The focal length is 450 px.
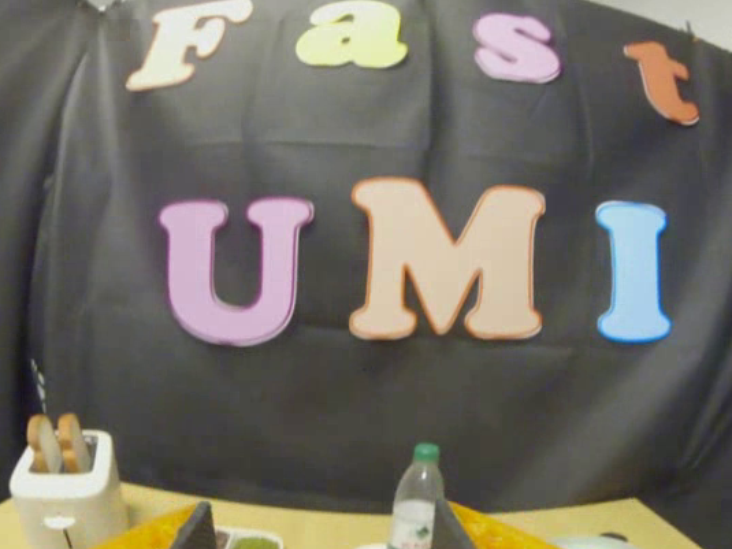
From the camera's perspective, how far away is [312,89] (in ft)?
2.673

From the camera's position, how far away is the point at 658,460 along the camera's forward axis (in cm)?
66.7

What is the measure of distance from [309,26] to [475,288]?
0.726 metres

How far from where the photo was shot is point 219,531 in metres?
0.499

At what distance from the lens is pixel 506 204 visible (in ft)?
2.502

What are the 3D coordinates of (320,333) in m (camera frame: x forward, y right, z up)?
(0.752, -0.076, -0.114)

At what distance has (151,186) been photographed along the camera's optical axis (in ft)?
2.665

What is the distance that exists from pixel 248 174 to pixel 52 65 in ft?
2.346

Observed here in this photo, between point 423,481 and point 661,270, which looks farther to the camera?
point 661,270

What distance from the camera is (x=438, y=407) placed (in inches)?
28.36

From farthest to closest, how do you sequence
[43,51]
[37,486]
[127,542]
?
[43,51] → [37,486] → [127,542]

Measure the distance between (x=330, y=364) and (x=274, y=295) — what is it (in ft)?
0.556

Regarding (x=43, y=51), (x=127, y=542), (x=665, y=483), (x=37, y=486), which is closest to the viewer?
(x=127, y=542)

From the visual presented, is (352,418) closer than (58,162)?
Yes

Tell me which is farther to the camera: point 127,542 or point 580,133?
point 580,133

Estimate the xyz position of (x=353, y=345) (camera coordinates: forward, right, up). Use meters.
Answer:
(0.745, -0.020, -0.137)

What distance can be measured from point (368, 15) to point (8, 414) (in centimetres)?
128.2

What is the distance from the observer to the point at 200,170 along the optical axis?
809 millimetres

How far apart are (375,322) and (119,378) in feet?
1.690

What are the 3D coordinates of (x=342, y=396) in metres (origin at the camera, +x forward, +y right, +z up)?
(0.734, -0.038, -0.236)

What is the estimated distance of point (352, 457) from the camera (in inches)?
28.27

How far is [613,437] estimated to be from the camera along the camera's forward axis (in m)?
0.682

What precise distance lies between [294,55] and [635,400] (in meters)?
1.019
